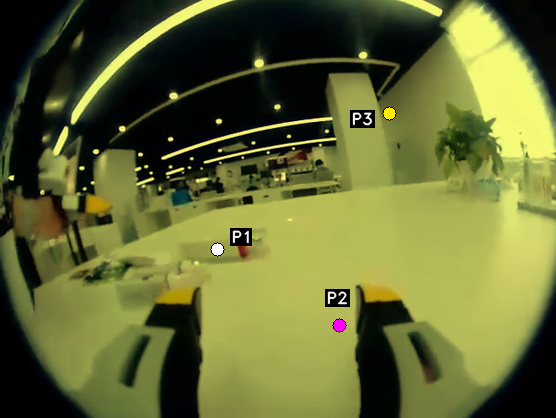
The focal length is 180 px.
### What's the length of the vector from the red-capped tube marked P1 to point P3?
approximately 3.90 meters

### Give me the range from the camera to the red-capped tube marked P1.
approximately 0.29 meters

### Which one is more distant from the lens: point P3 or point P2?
point P3

